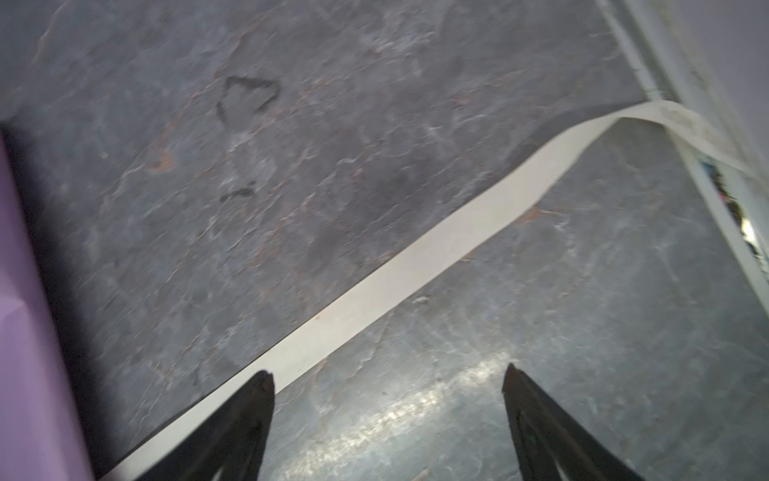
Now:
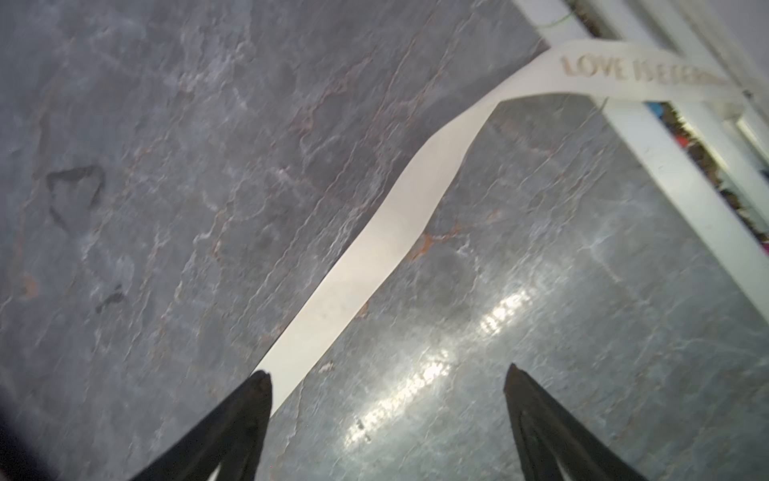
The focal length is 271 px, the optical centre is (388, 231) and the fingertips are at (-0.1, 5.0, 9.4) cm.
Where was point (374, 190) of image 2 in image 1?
[501, 162]
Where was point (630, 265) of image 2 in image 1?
[686, 270]
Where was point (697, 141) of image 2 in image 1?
[732, 200]
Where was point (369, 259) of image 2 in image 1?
[484, 214]
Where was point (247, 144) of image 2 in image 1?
[411, 101]
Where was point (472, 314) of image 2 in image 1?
[557, 280]
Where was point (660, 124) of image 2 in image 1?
[709, 179]
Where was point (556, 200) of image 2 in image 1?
[639, 206]
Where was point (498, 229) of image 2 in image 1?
[591, 217]
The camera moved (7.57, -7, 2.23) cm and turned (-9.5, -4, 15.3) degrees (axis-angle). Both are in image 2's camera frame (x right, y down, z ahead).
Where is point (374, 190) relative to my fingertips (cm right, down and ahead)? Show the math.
Match in image 1: (501, 162)
Lens distortion: small
With the camera's turn undone = (501, 162) rotated by (9.5, 4, -15.3) degrees = (501, 75)
Shift in x = 501 - 374 = 127 px
Pixels from centre = 501 - 388 = 113 px
Depth = (focal length · move right - pixels from centre · move ahead) / shift = (271 · 7.57 - 113 · 2.23) / 127 = (2051.47 - 251.99) / 127 = 1799.48 / 127 = 14.2 cm
Right of the camera ≈ -0.8 cm
Down from the camera ≈ -2.0 cm
Offset = (right, down, depth) - fingertips = (-0.8, -2.0, 14.2) - (-0.1, 5.0, 9.4) = (-0.7, -7.0, 4.8) cm
Would the fingertips close on that exact spot? no
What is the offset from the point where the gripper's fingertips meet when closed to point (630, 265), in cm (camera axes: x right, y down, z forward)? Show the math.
Match in image 1: (686, 270)
Lens distortion: small
With the camera's turn undone = (686, 270) rotated by (9.5, 4, -15.3) degrees = (730, 136)
Shift in y = 136 - 265 = -129 px
Pixels from centre = 136 - 231 = -95 px
Depth = (focal length · move down - pixels from centre · move ahead) / shift = (271 · (-7) - (-95) · 2.23) / (-129) = (-1897 - (-211.85)) / (-129) = -1685.15 / (-129) = 13.1 cm
Right of the camera = (x - centre x) · depth / focal length = (630 - 388) · 13.1 / 271 = 11.7 cm
Down from the camera = (y - centre y) · depth / focal length = (265 - 231) · 13.1 / 271 = 1.6 cm
Offset = (right, down, depth) - fingertips = (11.7, 1.6, 13.1) - (-0.1, 5.0, 9.4) = (11.8, -3.4, 3.7) cm
Would the fingertips close on that exact spot? no
